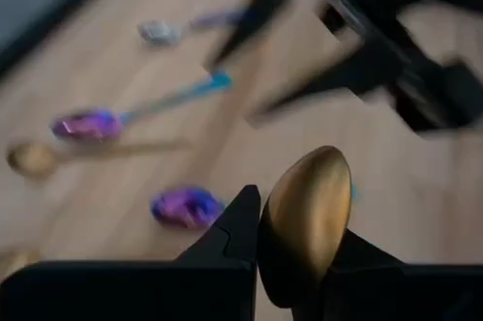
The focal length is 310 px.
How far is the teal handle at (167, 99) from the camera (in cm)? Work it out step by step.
Real size ≈ 14.0 cm
Endpoints: (120, 116), (230, 77)
Size in the image = √((230 - 120)² + (116 - 77)²) = 117 px
Depth = focal length × real size / size in the image = 310 × 14.0 / 117 = 37.1 cm
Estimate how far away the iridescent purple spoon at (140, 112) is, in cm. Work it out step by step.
Real size ≈ 19.2 cm
Endpoints: (56, 136), (225, 89)
Size in the image = √((225 - 56)² + (136 - 89)²) = 175 px
Depth = focal length × real size / size in the image = 310 × 19.2 / 175 = 34.0 cm
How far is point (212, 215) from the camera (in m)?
0.29
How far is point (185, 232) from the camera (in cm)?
29.4
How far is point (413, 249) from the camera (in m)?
0.30
